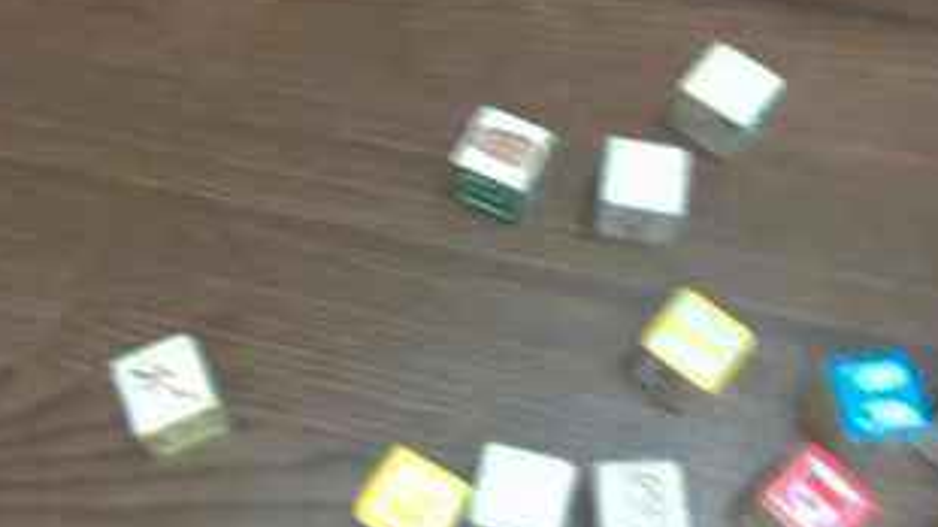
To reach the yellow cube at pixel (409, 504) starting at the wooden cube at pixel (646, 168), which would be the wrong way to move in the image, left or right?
Right
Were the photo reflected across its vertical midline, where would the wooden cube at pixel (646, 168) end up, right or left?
Left
